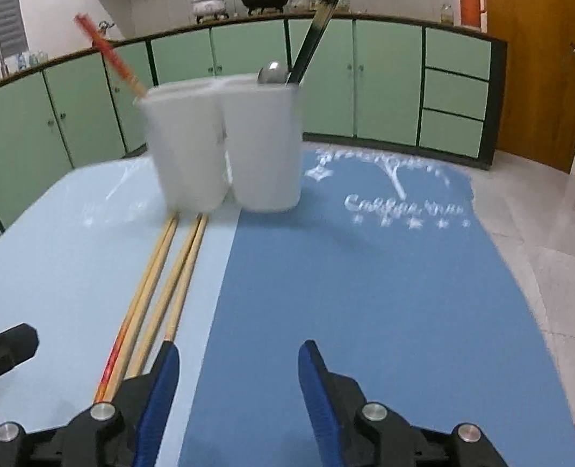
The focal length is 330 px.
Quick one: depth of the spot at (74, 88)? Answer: 1.315 metres
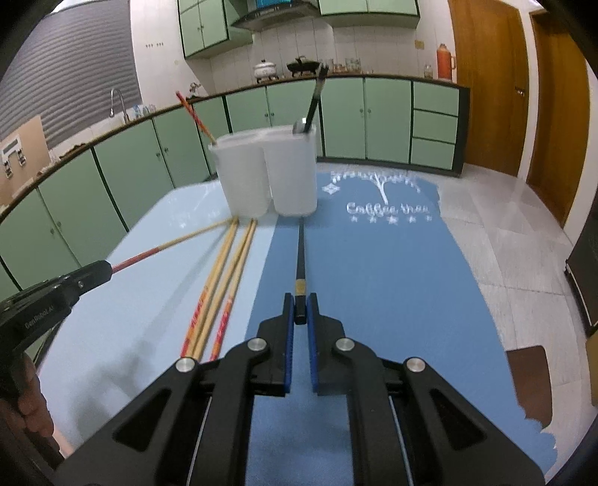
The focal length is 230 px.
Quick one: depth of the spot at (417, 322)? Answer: 0.183 metres
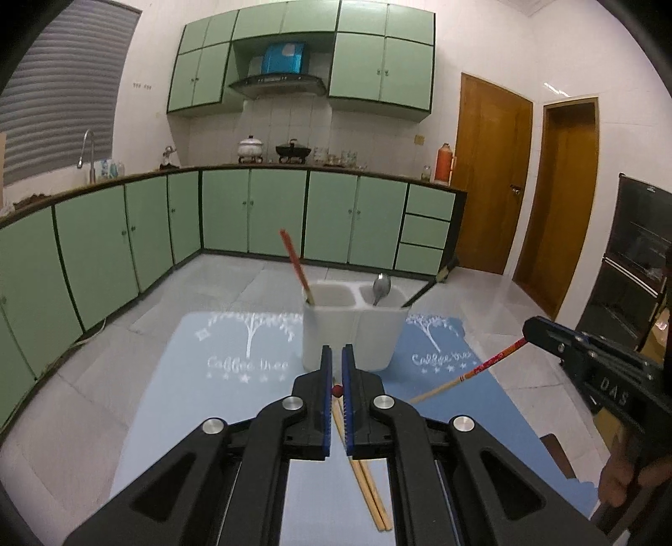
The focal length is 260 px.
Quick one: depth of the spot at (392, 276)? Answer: 2.035 metres
